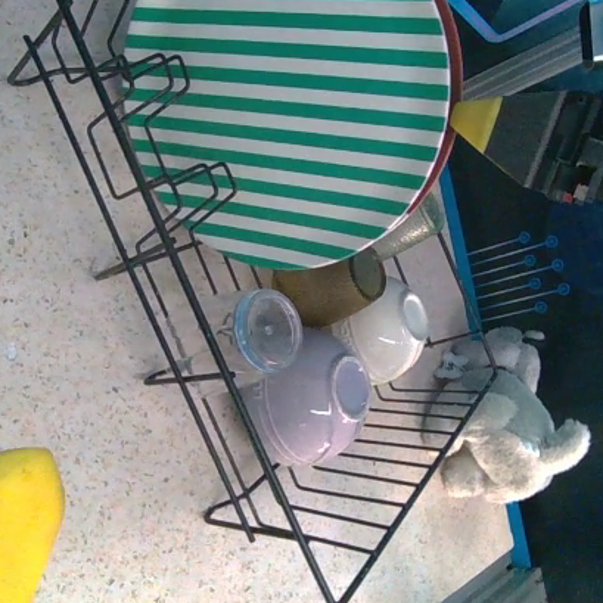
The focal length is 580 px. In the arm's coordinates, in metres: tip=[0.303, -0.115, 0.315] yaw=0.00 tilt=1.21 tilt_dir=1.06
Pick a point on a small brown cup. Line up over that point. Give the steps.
Small brown cup: pixel (326, 291)
Spot straight below the gripper: left of the picture
Offset right in the picture ~ 0.251 m
Offset up in the picture ~ 0.194 m
Picture right, in the arm's axes = (cos(yaw), sin(yaw)) = (cos(0.00), sin(0.00)) = (1.000, 0.000)
Picture up, in the arm's axes = (-sin(yaw), cos(yaw)) = (0.000, 1.000)
Move = offset right * picture right + offset up * picture up = 0.251 * (1.000, 0.000) + 0.194 * (0.000, 1.000) = (0.251, 0.194) m
Target = tip + move = (0.303, -0.115) + (0.251, 0.194) = (0.554, 0.079) m
Distance to move = sqrt(0.251**2 + 0.194**2) = 0.317 m
Lined up before the move (within 0.02 m)? 0.317 >= 0.02, so no
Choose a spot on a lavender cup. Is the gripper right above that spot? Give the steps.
Lavender cup: pixel (307, 406)
Spot straight below the gripper: left of the picture
Offset right in the picture ~ 0.240 m
Offset up in the picture ~ 0.097 m
Picture right, in the arm's axes = (cos(yaw), sin(yaw)) = (cos(0.00), sin(0.00)) = (1.000, 0.000)
Picture up, in the arm's axes = (-sin(yaw), cos(yaw)) = (0.000, 1.000)
Move = offset right * picture right + offset up * picture up = 0.240 * (1.000, 0.000) + 0.097 * (0.000, 1.000) = (0.240, 0.097) m
Target = tip + move = (0.303, -0.115) + (0.240, 0.097) = (0.543, -0.018) m
Distance to move = sqrt(0.240**2 + 0.097**2) = 0.259 m
Lined up (within 0.02 m)? 0.259 >= 0.02, so no
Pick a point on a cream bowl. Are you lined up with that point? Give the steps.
Cream bowl: pixel (387, 330)
Spot straight below the gripper: left of the picture
Offset right in the picture ~ 0.340 m
Offset up in the picture ~ 0.187 m
Picture right, in the arm's axes = (cos(yaw), sin(yaw)) = (cos(0.00), sin(0.00)) = (1.000, 0.000)
Picture up, in the arm's axes = (-sin(yaw), cos(yaw)) = (0.000, 1.000)
Move = offset right * picture right + offset up * picture up = 0.340 * (1.000, 0.000) + 0.187 * (0.000, 1.000) = (0.340, 0.187) m
Target = tip + move = (0.303, -0.115) + (0.340, 0.187) = (0.643, 0.072) m
Distance to move = sqrt(0.340**2 + 0.187**2) = 0.388 m
Lined up (within 0.02 m)? 0.388 >= 0.02, so no
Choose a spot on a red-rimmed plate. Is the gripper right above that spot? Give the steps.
Red-rimmed plate: pixel (453, 59)
Spot straight below the gripper: left of the picture
Offset right in the picture ~ 0.167 m
Offset up in the picture ~ 0.273 m
Picture right, in the arm's axes = (cos(yaw), sin(yaw)) = (cos(0.00), sin(0.00)) = (1.000, 0.000)
Picture up, in the arm's axes = (-sin(yaw), cos(yaw)) = (0.000, 1.000)
Move = offset right * picture right + offset up * picture up = 0.167 * (1.000, 0.000) + 0.273 * (0.000, 1.000) = (0.167, 0.273) m
Target = tip + move = (0.303, -0.115) + (0.167, 0.273) = (0.470, 0.158) m
Distance to move = sqrt(0.167**2 + 0.273**2) = 0.320 m
Lined up (within 0.02 m)? 0.320 >= 0.02, so no
